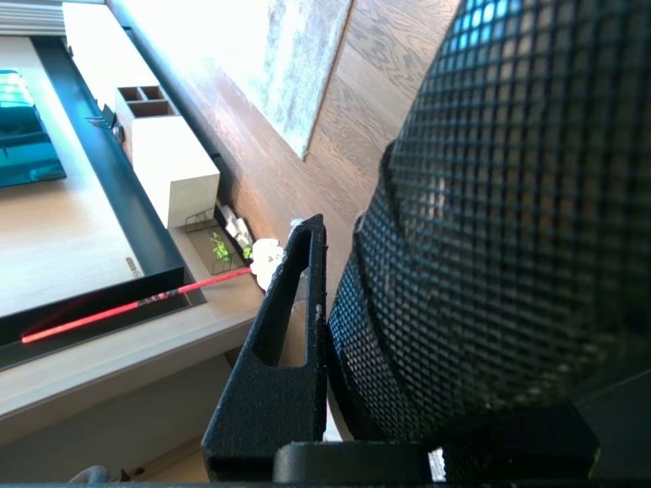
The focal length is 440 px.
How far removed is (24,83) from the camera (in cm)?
331.7

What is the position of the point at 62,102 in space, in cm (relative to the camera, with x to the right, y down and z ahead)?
(-204.5, -110.2, 338.7)

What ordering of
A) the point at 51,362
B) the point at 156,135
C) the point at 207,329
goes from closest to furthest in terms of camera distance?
the point at 51,362 < the point at 207,329 < the point at 156,135

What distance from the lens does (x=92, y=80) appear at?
3.515 meters

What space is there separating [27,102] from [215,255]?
73.29 inches

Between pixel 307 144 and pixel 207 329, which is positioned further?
pixel 207 329

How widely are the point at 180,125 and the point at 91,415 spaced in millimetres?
1915

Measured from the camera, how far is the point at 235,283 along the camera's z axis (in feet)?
8.979

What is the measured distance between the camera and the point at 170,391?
2.960 metres

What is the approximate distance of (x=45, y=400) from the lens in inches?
78.43

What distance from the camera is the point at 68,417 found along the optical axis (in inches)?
85.09

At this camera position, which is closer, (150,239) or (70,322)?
(70,322)

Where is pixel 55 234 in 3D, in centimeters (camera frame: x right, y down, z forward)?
(-159.1, -5.4, 256.9)

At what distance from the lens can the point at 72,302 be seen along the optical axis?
2308mm

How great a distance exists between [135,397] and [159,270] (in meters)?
0.872

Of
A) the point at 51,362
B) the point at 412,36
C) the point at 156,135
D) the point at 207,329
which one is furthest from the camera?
the point at 156,135

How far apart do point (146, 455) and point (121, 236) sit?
55.34 inches

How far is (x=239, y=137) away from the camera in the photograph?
103.64 inches

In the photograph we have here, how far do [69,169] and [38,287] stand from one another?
3.229 feet

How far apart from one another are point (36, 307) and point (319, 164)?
161.4 cm

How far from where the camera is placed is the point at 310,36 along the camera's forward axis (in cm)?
187.0

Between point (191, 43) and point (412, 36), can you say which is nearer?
point (412, 36)

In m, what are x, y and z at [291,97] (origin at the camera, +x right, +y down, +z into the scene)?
(-0.163, -0.704, 2.102)
